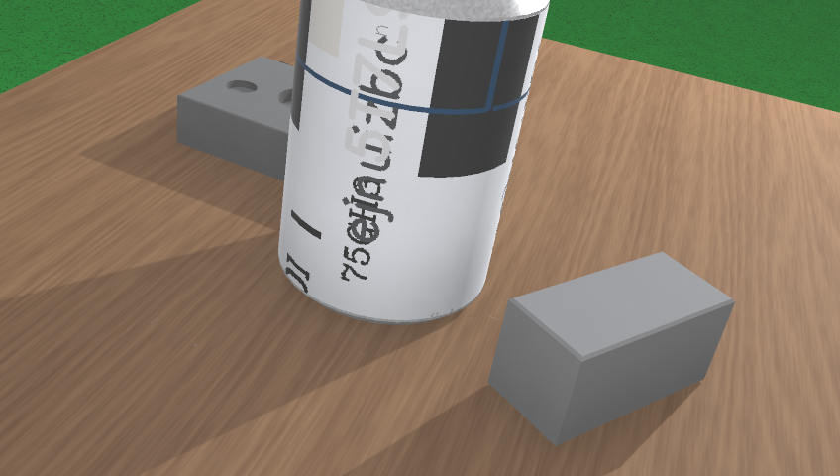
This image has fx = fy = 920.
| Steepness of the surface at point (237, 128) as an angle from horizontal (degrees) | 90 deg |
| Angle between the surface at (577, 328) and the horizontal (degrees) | 0 deg |
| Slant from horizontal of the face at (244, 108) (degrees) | 0 deg |
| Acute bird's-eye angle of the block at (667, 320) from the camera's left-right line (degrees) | 36 deg |
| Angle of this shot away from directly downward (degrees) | 59 deg |
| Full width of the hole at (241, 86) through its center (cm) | 1.3 cm |
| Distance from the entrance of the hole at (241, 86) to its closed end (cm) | 0.3 cm |
